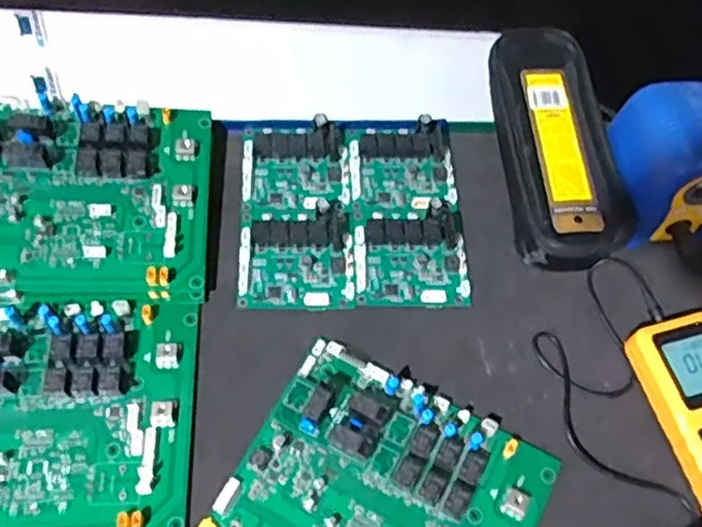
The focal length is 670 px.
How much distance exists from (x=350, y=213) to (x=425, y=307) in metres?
0.107

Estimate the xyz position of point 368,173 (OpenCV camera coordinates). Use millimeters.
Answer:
(15, -80, 599)

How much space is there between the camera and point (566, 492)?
47.9 centimetres

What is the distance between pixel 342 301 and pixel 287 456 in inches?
5.08

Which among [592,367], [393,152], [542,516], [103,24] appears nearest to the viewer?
[542,516]

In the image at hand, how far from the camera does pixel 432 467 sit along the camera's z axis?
0.472 meters

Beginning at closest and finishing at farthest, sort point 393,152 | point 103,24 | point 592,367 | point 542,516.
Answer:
point 542,516 → point 592,367 → point 393,152 → point 103,24

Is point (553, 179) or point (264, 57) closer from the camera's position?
point (553, 179)

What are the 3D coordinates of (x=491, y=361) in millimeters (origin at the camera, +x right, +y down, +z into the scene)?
(110, 76, 526)

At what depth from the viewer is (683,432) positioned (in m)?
0.483

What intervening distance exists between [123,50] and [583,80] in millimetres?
604

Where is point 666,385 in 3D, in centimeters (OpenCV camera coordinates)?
(23.2, 9.0, 49.3)

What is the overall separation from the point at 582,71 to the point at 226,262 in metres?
0.362

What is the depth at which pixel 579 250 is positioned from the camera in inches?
21.21

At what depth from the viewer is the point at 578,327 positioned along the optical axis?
1.772 ft

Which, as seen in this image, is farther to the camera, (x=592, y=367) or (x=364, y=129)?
(x=364, y=129)

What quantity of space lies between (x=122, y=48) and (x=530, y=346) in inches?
26.66

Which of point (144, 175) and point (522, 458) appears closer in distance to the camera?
point (522, 458)

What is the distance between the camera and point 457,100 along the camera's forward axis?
0.900 metres

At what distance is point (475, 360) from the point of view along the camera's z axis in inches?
20.71

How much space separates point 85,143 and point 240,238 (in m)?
0.147

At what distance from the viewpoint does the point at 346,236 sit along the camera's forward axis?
56.6cm

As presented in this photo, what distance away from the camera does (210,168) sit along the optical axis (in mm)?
577
